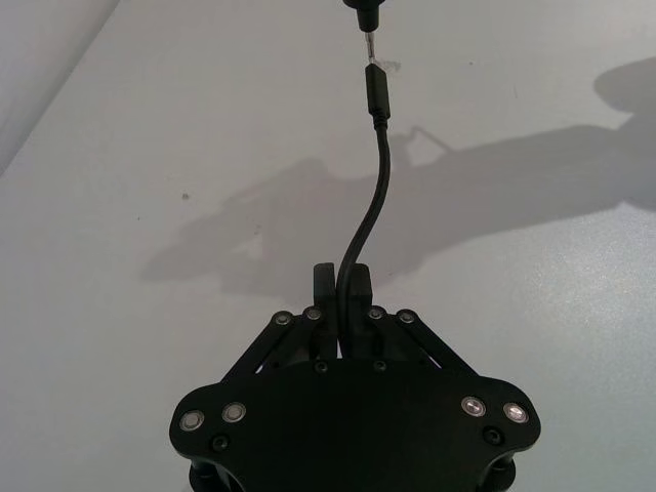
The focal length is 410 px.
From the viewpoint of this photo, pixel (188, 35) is 0.41 meters away.
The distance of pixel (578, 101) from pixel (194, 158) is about 0.30 meters.
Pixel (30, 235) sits 0.32 meters from the camera.
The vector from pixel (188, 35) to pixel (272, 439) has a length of 0.43 meters.
